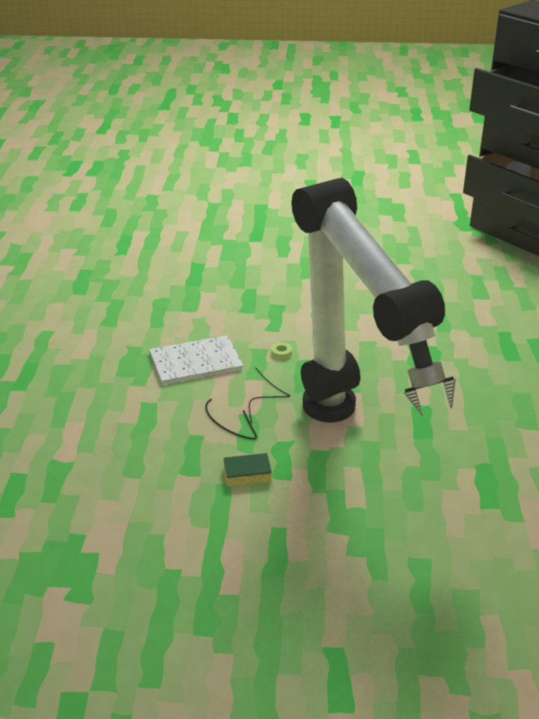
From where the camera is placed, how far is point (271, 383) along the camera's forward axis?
2662mm

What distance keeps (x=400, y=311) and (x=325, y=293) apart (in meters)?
0.345

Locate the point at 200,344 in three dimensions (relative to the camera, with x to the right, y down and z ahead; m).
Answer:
(-0.203, -0.044, 2.794)

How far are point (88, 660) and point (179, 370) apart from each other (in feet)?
3.186

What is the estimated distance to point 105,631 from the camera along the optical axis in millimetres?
1971

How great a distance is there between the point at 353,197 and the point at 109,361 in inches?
35.90

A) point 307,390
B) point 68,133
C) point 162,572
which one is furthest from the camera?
point 68,133

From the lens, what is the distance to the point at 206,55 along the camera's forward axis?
5018mm

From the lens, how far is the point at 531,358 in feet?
9.091

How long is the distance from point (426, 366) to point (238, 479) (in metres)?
0.545

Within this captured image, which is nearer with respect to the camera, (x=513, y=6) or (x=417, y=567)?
(x=417, y=567)

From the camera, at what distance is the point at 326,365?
2.462m

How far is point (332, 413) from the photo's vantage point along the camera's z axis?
250.8cm

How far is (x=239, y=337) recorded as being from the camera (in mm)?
2857

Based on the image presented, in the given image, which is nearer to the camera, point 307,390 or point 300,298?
point 307,390

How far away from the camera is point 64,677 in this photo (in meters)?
1.880

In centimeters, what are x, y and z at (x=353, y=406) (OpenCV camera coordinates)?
(22.4, 12.6, 253.9)
